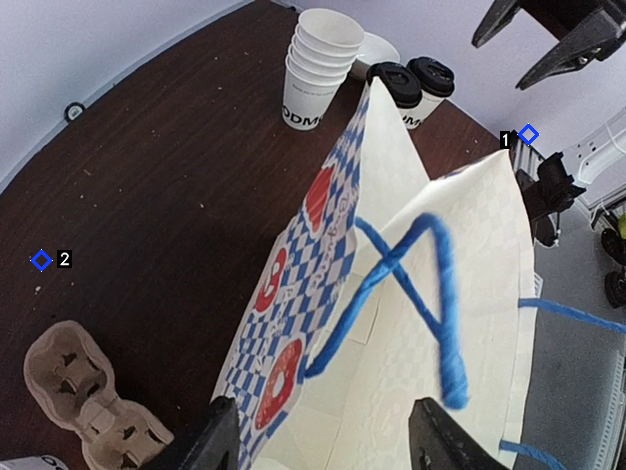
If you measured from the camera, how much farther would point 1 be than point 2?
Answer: 0.333 metres
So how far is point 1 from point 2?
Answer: 0.968 metres
